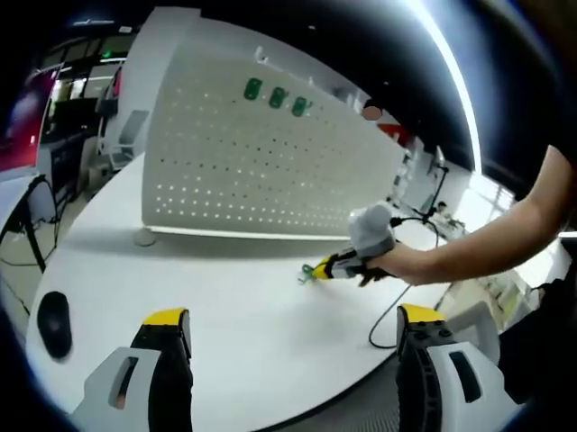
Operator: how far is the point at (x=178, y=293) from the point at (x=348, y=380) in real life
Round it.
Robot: 28 cm
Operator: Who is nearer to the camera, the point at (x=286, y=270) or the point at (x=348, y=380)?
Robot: the point at (x=348, y=380)
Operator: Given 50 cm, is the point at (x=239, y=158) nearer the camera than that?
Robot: yes
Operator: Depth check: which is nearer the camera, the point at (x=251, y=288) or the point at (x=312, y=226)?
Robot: the point at (x=251, y=288)
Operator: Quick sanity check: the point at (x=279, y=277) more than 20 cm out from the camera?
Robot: yes
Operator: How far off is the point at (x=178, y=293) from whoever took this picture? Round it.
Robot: 24 cm
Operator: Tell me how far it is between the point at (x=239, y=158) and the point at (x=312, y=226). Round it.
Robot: 28 cm
